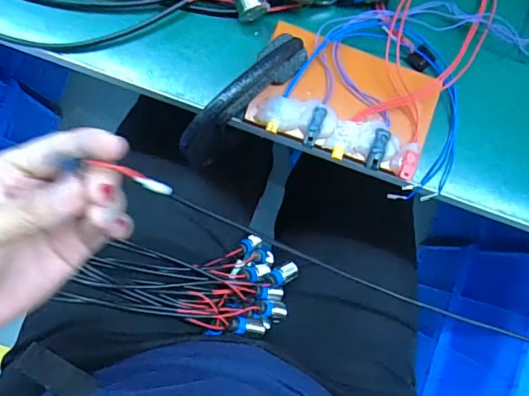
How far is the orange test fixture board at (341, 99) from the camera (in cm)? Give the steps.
Endpoints: (271, 39), (437, 97)
Real size ~ 11.4 cm
Apparent size = sqrt((437 - 271)**2 + (97 - 39)**2) = 176 px
Focal length ~ 450 px
Distance = focal length * real size / apparent size = 450 * 11.4 / 176 = 29.1 cm
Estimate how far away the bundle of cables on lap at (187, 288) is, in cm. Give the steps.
Endpoints: (53, 297), (286, 305)
Real size ~ 22.0 cm
Apparent size = sqrt((286 - 53)**2 + (305 - 297)**2) = 233 px
Distance = focal length * real size / apparent size = 450 * 22.0 / 233 = 42.5 cm
